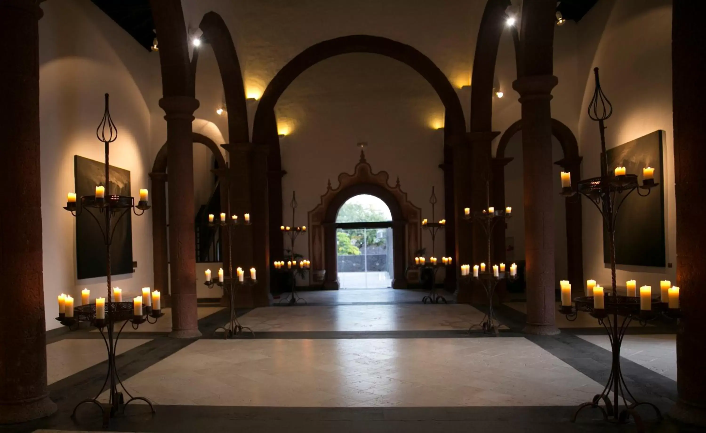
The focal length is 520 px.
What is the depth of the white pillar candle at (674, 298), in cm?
388.9
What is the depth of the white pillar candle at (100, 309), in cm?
441.0
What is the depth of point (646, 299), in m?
3.869
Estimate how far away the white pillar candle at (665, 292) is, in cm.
395.7
